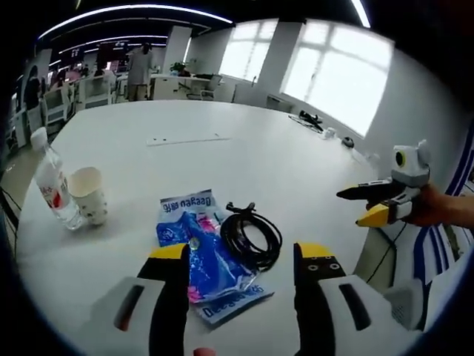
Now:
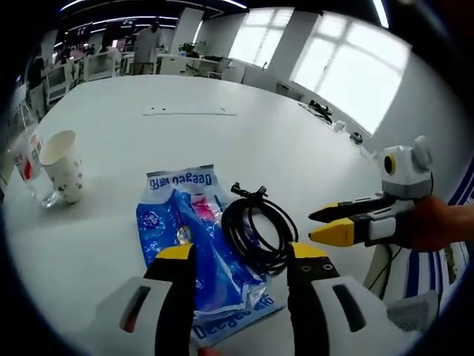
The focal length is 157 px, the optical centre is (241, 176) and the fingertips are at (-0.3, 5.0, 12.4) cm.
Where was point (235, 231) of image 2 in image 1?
[231, 239]
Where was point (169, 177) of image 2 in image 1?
[178, 201]
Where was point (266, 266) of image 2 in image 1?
[257, 264]
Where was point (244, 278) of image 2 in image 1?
[239, 272]
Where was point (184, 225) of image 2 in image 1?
[193, 236]
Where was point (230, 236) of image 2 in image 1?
[227, 242]
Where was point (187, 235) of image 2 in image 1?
[196, 244]
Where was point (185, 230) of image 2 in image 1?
[194, 240]
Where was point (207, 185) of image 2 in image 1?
[207, 205]
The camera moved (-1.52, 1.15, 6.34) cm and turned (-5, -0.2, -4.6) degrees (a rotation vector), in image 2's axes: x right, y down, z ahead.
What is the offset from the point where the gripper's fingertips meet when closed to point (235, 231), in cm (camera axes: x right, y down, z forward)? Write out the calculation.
In image 1: (231, 239)
Lens distortion: small
With the camera's turn undone = (231, 239) rotated by (5, 0.2, 4.6) degrees = (228, 223)
Parallax in y = 223 - 231 = -8 px, too small to triangulate
Depth ≈ 16.9 cm
Right of the camera ≈ -0.7 cm
Down from the camera ≈ 6.2 cm
From the fingertips = (right, down, depth) - fingertips = (-0.7, 6.2, 16.9) - (-0.3, 5.0, 12.4) = (-0.4, 1.2, 4.5) cm
Would closing now pinch that exact spot? no
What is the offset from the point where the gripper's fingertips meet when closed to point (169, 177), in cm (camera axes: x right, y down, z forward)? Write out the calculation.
In image 1: (178, 201)
Lens distortion: small
With the camera's turn undone = (178, 201) rotated by (5, 0.2, 4.6) degrees = (178, 182)
Parallax in x = 178 - 169 = 9 px, too small to triangulate
Depth ≈ 19.3 cm
Right of the camera ≈ -9.7 cm
Down from the camera ≈ 0.2 cm
From the fingertips = (right, down, depth) - fingertips = (-9.7, 0.2, 19.3) - (-0.3, 5.0, 12.4) = (-9.4, -4.8, 6.9) cm
Would closing now pinch that exact spot? no
